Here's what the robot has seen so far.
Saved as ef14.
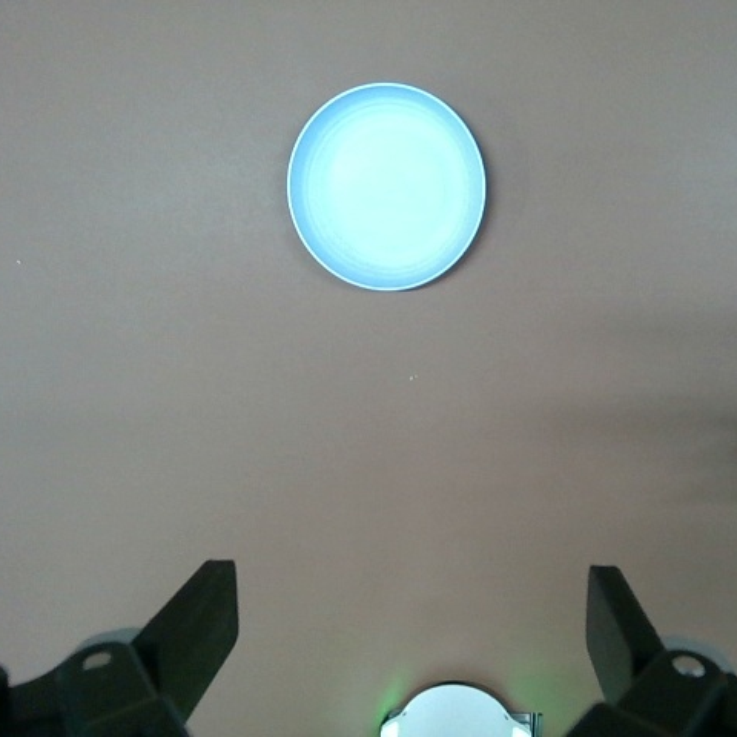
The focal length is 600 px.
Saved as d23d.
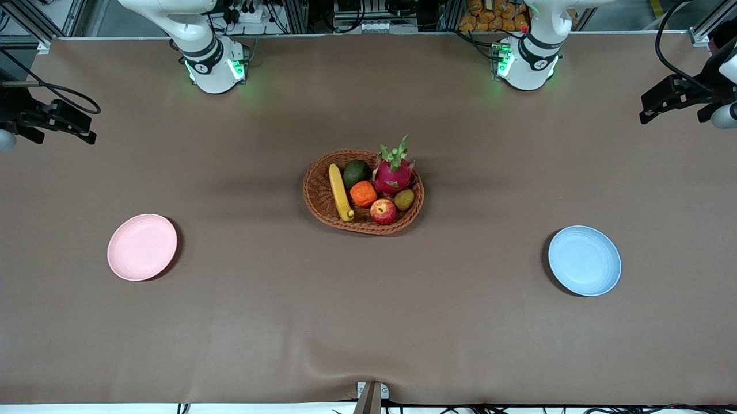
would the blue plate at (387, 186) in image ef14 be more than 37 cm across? nope
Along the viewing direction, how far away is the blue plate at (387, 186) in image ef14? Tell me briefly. 60.4 cm from the camera.
